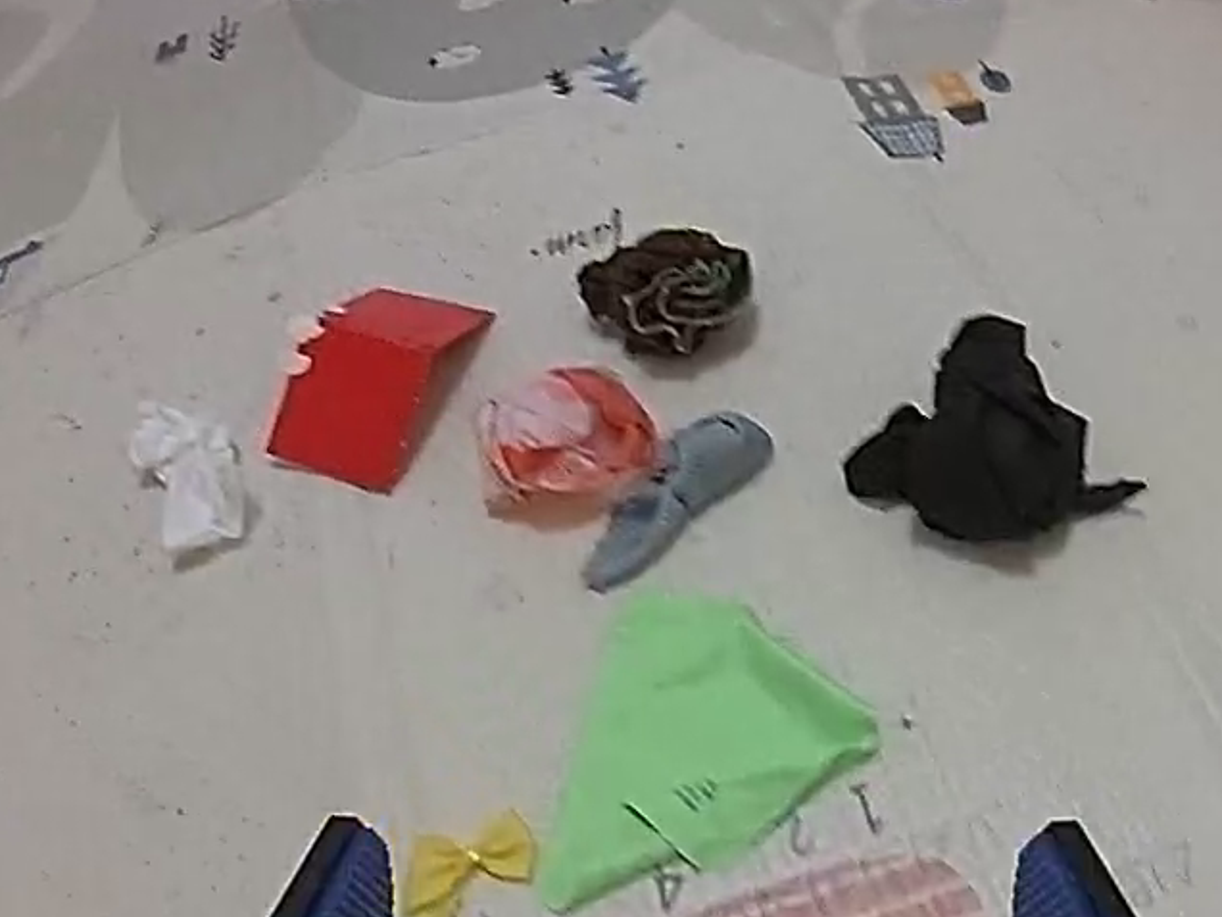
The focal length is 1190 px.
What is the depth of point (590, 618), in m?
0.599
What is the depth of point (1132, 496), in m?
0.601
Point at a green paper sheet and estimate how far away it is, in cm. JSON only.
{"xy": [708, 735], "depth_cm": 55.2}
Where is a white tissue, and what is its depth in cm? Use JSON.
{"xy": [175, 448], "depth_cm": 66.7}
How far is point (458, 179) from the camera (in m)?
0.800
